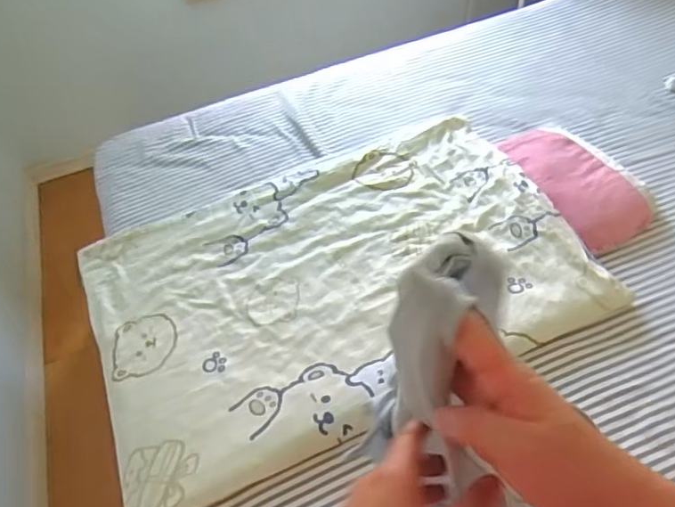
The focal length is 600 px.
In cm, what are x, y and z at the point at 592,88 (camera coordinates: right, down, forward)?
(67.7, -43.7, 155.4)

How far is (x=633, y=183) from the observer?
1.251 metres

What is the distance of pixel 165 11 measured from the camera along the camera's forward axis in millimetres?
2227

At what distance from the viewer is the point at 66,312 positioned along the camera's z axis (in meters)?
1.995

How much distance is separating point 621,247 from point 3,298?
1.808 metres

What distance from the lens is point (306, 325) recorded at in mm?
1153

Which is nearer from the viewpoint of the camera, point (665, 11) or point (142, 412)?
point (142, 412)

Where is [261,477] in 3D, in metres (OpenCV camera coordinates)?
(-0.125, 0.369, 0.989)

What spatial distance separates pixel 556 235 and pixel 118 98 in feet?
5.822

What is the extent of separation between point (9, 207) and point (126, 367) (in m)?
1.287

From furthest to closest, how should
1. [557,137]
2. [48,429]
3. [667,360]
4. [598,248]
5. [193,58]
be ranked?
1. [193,58]
2. [48,429]
3. [557,137]
4. [598,248]
5. [667,360]

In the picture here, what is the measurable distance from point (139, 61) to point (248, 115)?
81.0 centimetres

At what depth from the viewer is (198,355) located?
115.9 centimetres

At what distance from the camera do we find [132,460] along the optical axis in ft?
3.428

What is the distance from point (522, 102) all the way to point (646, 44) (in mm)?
423

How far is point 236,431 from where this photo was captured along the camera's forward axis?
40.29 inches

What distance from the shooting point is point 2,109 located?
2128 millimetres

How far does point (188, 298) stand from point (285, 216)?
0.911 ft

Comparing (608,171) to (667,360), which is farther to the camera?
(608,171)

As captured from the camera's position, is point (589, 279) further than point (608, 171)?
No

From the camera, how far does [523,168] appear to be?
1.291m

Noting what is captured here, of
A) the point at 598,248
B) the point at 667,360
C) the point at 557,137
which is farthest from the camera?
the point at 557,137

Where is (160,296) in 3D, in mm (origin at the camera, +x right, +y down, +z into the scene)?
(-366, 90, 1275)
